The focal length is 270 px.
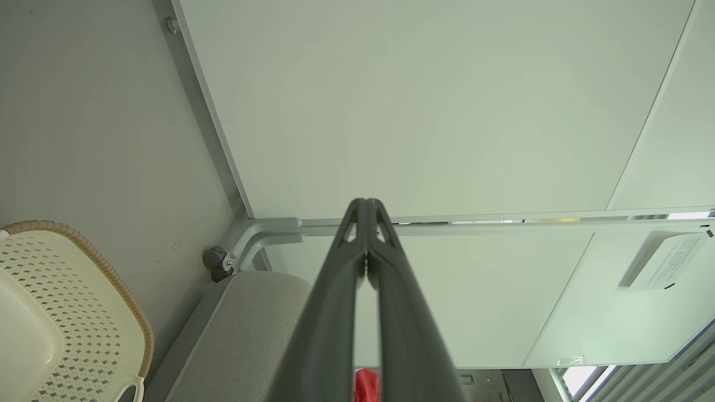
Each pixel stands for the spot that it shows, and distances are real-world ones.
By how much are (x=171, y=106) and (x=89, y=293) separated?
47.5 centimetres

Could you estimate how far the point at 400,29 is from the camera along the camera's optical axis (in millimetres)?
597

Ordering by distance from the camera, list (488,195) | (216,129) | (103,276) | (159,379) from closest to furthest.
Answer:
(103,276)
(159,379)
(216,129)
(488,195)

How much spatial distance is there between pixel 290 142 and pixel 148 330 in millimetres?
522

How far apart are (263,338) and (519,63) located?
0.838m

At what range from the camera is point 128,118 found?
0.549 meters

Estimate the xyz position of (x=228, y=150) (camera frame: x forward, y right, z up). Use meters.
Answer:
(0.790, -0.374, 0.123)

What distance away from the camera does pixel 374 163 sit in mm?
790

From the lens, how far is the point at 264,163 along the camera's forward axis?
81.0 centimetres

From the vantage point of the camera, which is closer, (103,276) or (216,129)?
(103,276)

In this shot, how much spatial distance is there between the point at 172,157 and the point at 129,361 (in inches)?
17.96

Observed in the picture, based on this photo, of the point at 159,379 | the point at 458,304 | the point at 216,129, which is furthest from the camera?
the point at 458,304

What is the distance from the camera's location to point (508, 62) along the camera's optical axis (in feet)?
2.028

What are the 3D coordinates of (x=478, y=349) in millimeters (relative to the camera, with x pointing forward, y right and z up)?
(1313, 591, -771)

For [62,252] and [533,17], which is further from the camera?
[533,17]

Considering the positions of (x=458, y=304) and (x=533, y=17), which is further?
(x=458, y=304)

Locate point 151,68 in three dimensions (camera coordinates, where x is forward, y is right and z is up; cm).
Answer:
(60.6, -47.2, 28.5)

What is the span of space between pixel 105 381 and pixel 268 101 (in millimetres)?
629

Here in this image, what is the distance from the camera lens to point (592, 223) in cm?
85.7

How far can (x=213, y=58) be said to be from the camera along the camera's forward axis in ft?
2.137

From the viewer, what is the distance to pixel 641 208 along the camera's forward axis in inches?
31.97

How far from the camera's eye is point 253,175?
2.740ft

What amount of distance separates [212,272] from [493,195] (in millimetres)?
873
